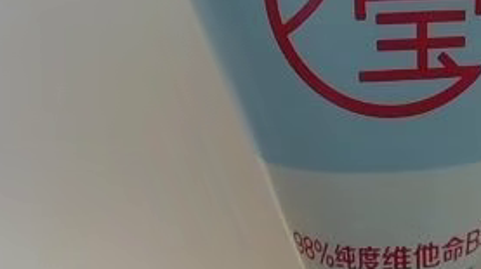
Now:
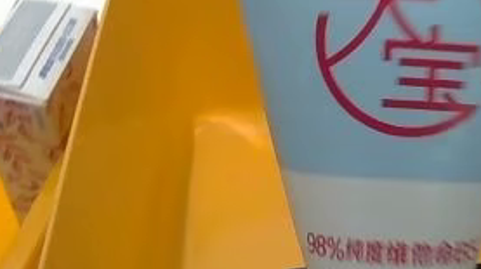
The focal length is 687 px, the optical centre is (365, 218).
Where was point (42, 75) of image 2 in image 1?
out of view
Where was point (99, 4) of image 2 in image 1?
out of view
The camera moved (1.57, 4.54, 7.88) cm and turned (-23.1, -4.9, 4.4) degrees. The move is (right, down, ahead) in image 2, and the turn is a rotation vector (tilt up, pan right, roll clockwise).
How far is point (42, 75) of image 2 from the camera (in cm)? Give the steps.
Same point in image 1: out of view, so can't triangulate
Depth ≈ 27.5 cm
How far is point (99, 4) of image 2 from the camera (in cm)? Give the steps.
Same point in image 1: out of view, so can't triangulate
Depth ≈ 48.1 cm
